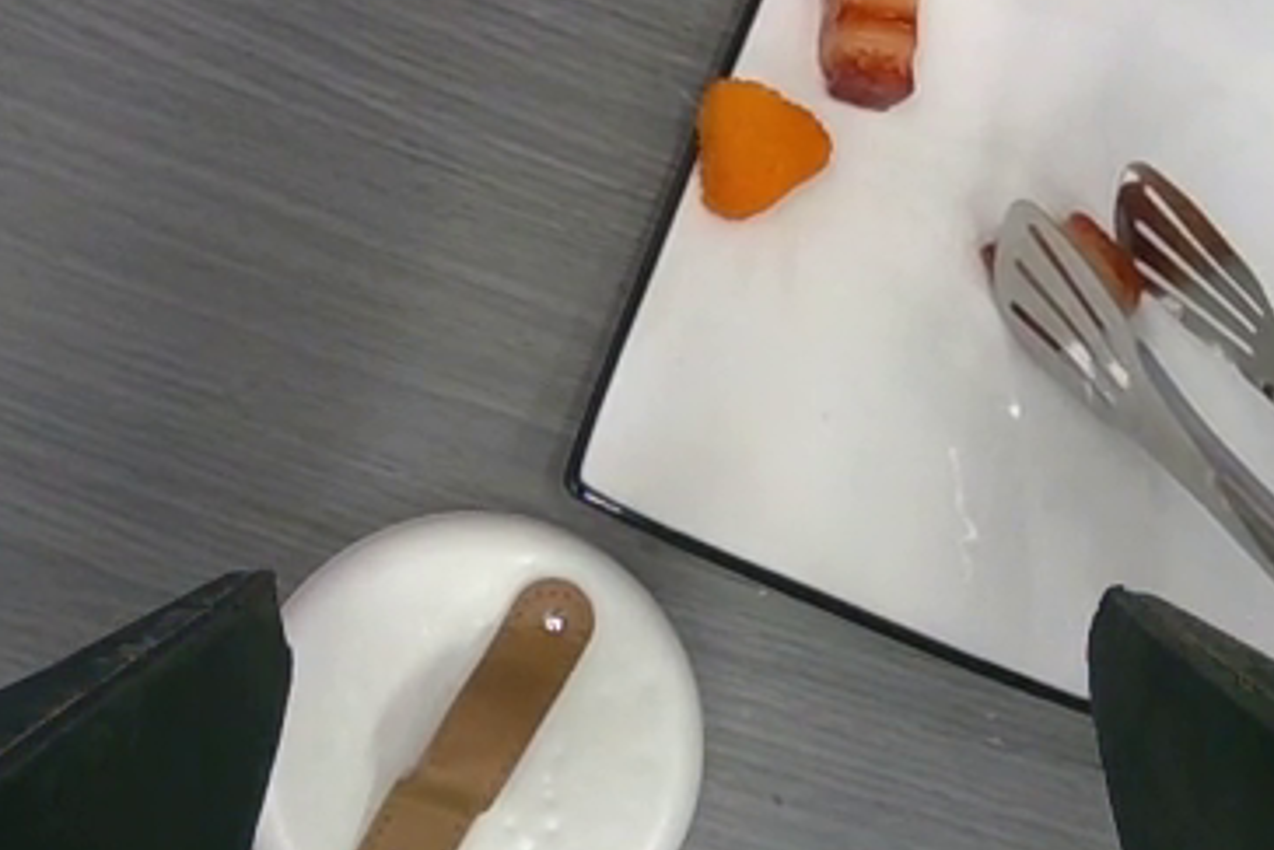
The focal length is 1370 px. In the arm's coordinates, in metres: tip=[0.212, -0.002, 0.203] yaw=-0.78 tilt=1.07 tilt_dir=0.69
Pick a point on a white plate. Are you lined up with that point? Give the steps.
White plate: at (848, 431)
Going straight down, the gripper lands at: (554, 658)
Gap right in the image ≈ 0.073 m
Gap up in the image ≈ 0.058 m
Image right, in the arm's axes = (cos(yaw), sin(yaw)) = (cos(-0.78), sin(-0.78)) = (0.711, -0.703)
Image up, in the arm's axes = (-sin(yaw), cos(yaw)) = (0.703, 0.711)
Move = gap right · image right + gap up · image up = 0.073 · (0.711, -0.703) + 0.058 · (0.703, 0.711) = (0.093, -0.010) m
New position = tip + move = (0.212, -0.002) + (0.093, -0.010) = (0.305, -0.012) m
Length of the move = √(0.093² + (-0.010)²) = 0.094 m
Lined up (within 0.02 m)? 0.094 ≥ 0.02, so no
